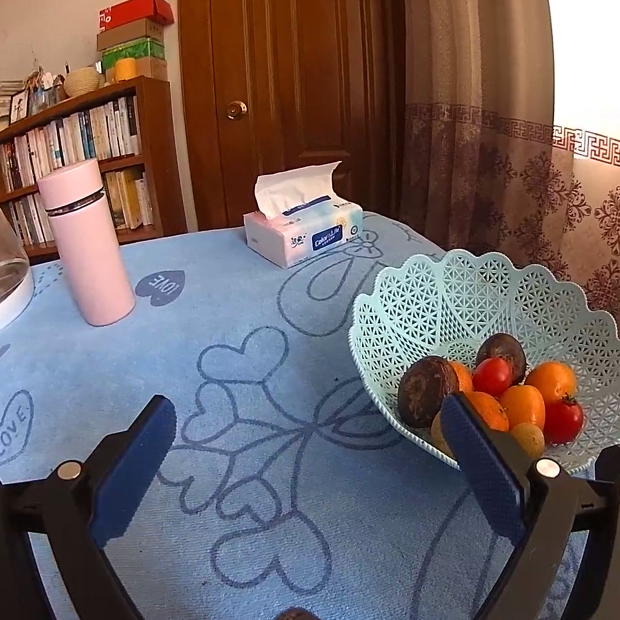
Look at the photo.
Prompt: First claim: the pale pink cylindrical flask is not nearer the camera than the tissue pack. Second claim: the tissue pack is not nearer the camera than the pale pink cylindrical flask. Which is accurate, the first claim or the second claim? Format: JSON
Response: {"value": "the second claim"}

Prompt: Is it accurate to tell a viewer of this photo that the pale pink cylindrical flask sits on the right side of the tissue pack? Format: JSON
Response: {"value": "no"}

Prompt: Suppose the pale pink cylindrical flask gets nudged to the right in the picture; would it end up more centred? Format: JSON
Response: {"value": "yes"}

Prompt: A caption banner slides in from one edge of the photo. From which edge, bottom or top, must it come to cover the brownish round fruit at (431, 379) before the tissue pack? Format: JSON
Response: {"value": "bottom"}

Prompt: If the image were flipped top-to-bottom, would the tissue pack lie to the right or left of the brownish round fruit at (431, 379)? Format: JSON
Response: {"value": "left"}

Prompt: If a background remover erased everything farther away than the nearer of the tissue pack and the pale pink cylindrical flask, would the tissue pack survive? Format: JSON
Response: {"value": "no"}

